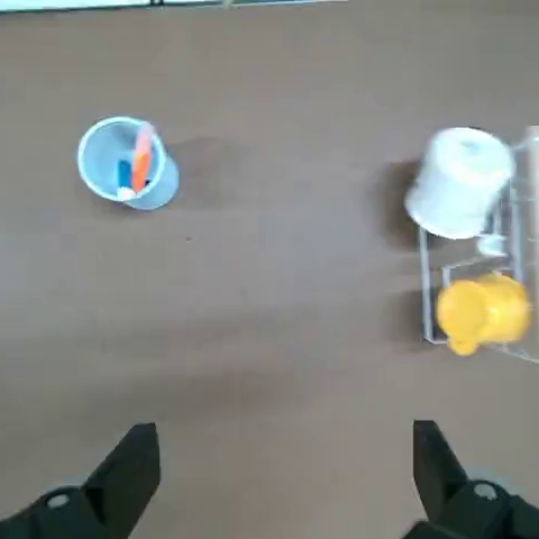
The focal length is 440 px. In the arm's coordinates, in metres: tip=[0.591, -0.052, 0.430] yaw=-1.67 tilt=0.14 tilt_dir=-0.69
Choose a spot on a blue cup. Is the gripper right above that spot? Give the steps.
Blue cup: pixel (106, 145)
Going straight down, the gripper lands at: (284, 313)
Error right in the image ≈ -0.198 m
Error up in the image ≈ 0.198 m
Image right, in the arm's axes = (cos(yaw), sin(yaw)) = (cos(-1.67), sin(-1.67)) = (-0.099, -0.995)
Image up, in the arm's axes = (-sin(yaw), cos(yaw)) = (0.995, -0.099)
Move = error right × image right + error up × image up = -0.198 × (-0.099, -0.995) + 0.198 × (0.995, -0.099) = (0.217, 0.177) m
New position = tip + move = (0.591, -0.052) + (0.217, 0.177) = (0.808, 0.125) m
Distance to move = √(0.217² + 0.177²) = 0.280 m
Lined up (within 0.02 m)? 0.280 ≥ 0.02, so no
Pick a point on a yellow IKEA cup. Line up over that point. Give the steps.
Yellow IKEA cup: pixel (485, 309)
Going straight down, the gripper lands at: (284, 313)
Error right in the image ≈ 0.198 m
Error up in the image ≈ 0.015 m
Image right, in the arm's axes = (cos(yaw), sin(yaw)) = (cos(-1.67), sin(-1.67)) = (-0.099, -0.995)
Image up, in the arm's axes = (-sin(yaw), cos(yaw)) = (0.995, -0.099)
Move = error right × image right + error up × image up = 0.198 × (-0.099, -0.995) + 0.015 × (0.995, -0.099) = (-0.005, -0.198) m
New position = tip + move = (0.591, -0.052) + (-0.005, -0.198) = (0.586, -0.250) m
Distance to move = √((-0.005)² + (-0.198)²) = 0.198 m
Already lined up (within 0.02 m)? 0.198 ≥ 0.02, so no
